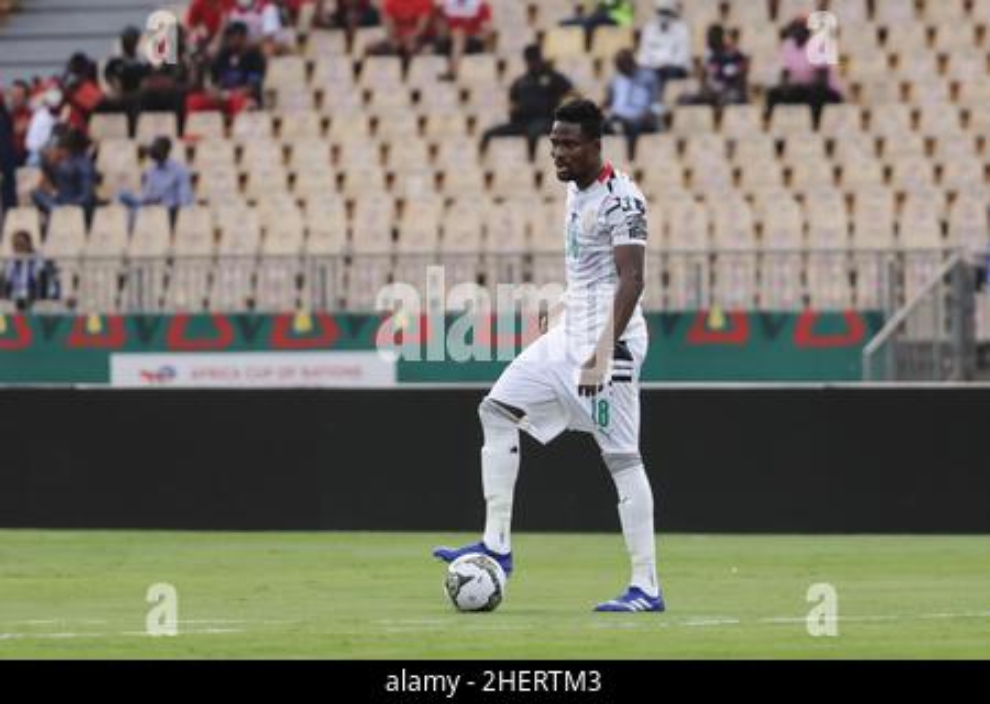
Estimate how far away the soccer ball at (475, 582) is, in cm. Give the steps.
Opposite edges: (444, 582), (506, 582)
Actual span ≈ 30.6 cm
Span in the image = 506 − 444 = 62 px
Focal length ≈ 2820 px
Distance from the camera = focal length × actual span / span in the image = 2820 × 30.6 / 62 = 1391.8 cm
